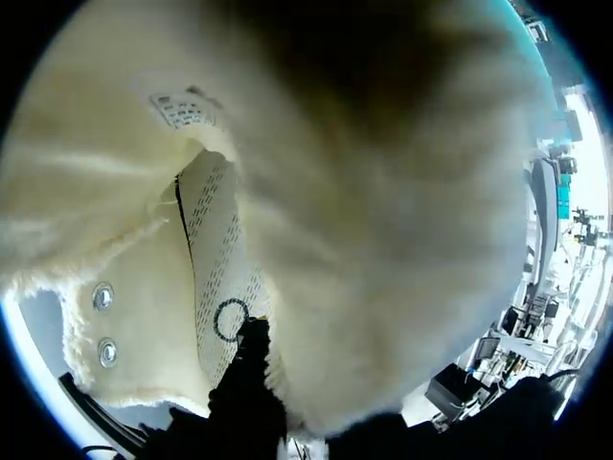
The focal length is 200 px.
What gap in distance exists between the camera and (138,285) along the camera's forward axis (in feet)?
0.34

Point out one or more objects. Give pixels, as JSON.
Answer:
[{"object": "shoe", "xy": [316, 211]}]
